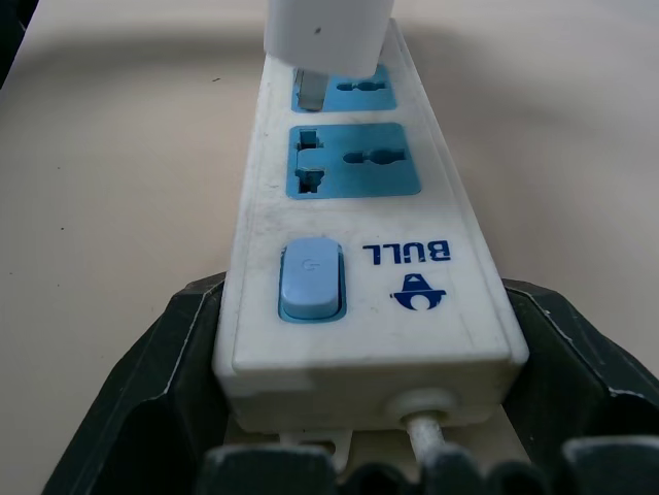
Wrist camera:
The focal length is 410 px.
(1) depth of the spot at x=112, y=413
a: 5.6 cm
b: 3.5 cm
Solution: a
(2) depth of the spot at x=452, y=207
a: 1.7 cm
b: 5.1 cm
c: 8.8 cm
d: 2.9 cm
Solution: c
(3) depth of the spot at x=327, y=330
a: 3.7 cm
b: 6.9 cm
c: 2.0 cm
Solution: b
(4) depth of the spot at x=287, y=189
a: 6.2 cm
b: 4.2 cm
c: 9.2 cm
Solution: c
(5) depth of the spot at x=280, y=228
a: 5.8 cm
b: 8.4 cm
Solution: b
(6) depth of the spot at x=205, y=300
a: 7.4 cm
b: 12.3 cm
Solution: a
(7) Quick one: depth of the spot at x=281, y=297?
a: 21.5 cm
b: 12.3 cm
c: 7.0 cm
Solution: c
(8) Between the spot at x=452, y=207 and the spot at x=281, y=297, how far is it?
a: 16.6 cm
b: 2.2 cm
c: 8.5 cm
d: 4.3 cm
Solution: d
